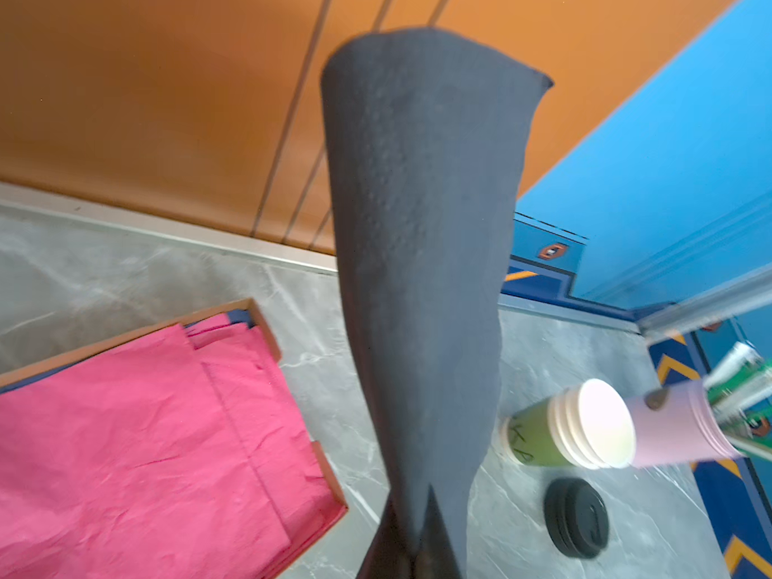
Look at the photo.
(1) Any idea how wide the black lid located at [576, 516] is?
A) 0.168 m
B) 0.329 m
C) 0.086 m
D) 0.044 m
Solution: C)
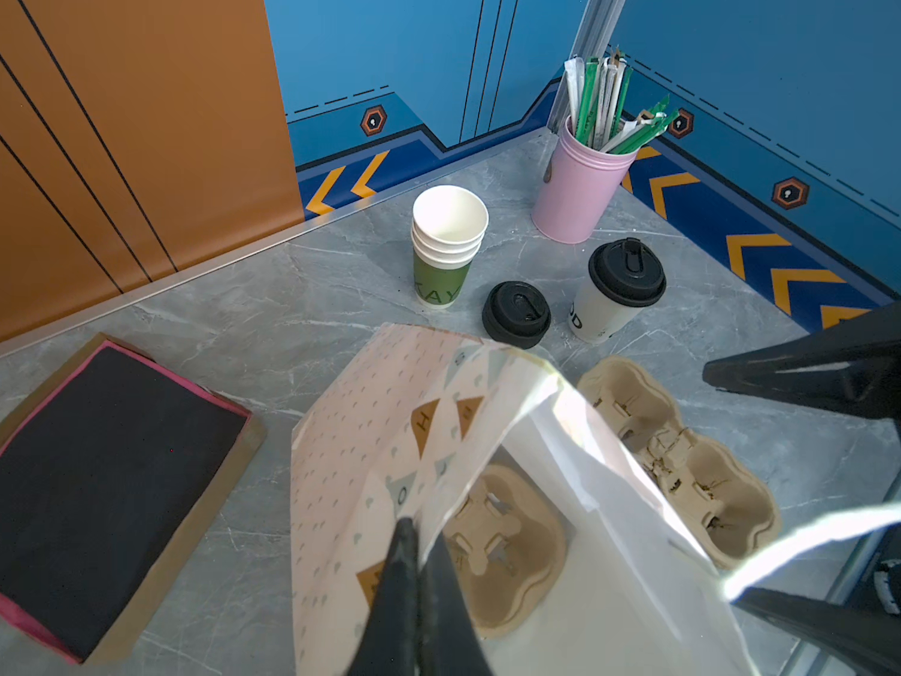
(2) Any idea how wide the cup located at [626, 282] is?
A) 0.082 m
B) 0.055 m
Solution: A)
